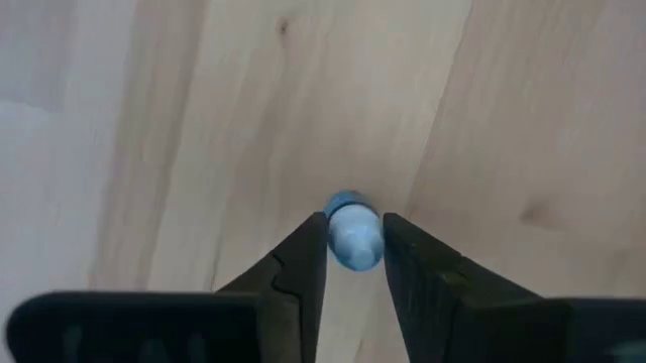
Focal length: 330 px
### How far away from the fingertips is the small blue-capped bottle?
roughly 0.6 in

